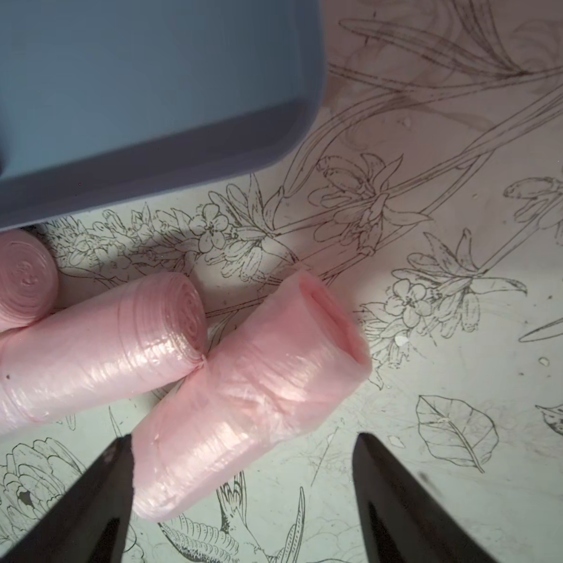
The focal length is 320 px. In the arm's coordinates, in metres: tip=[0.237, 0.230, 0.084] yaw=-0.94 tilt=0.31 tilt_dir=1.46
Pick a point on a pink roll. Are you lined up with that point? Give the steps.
Pink roll: at (281, 372)
Where the gripper would land: (264, 396)
Error right in the image ≈ 0.006 m
Error up in the image ≈ 0.009 m
Image right, in the arm's axes = (cos(yaw), sin(yaw)) = (cos(-0.94), sin(-0.94)) = (0.590, -0.808)
Image up, in the arm's axes = (-sin(yaw), cos(yaw)) = (0.808, 0.590)
Move = error right · image right + error up · image up = 0.006 · (0.590, -0.808) + 0.009 · (0.808, 0.590) = (0.011, 0.000) m
New position = tip + move = (0.237, 0.230) + (0.011, 0.000) = (0.248, 0.230) m
Distance to move = √(0.011² + 0.000²) = 0.011 m
Lined up (within 0.02 m)? 0.011 < 0.02, so yes
